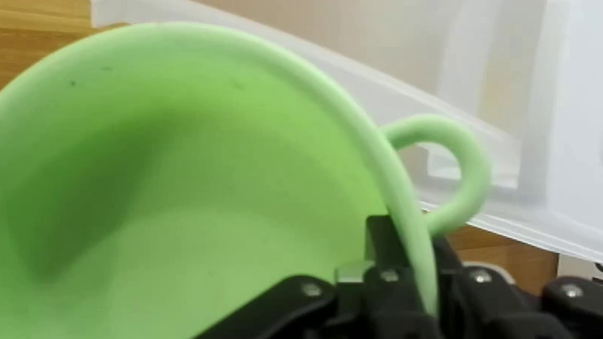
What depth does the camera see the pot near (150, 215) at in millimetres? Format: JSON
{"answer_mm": 199}
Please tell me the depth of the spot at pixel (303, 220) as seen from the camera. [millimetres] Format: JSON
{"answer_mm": 193}
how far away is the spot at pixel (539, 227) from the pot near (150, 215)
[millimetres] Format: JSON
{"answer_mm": 170}
